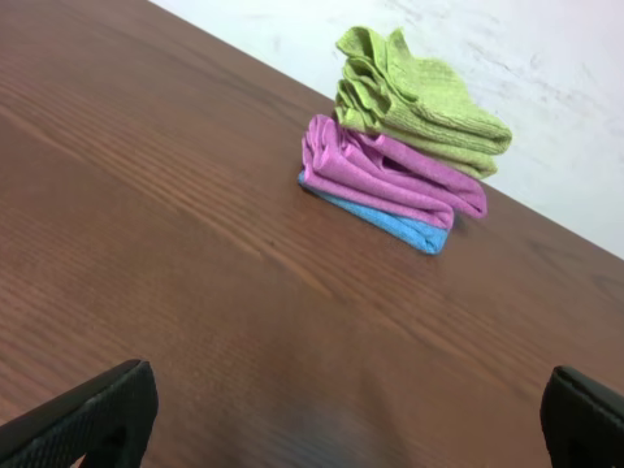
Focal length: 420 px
Between the spot at (623, 190) and the spot at (399, 138), what's closest to the camera? Format: JSON
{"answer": "spot at (399, 138)"}
What distance is there between the spot at (198, 43) and the spot at (623, 190), in inches? Format: JSON
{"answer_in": 24.5}
Please give distance of the spot at (376, 420) from the spot at (567, 403). (Unit: inches) Format: JSON
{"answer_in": 7.8}
farther from camera: the spot at (567, 403) than the spot at (376, 420)? Format: JSON
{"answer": false}
How far away from the viewer does the spot at (198, 43) sit, in inches? Format: JSON
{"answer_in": 22.8}
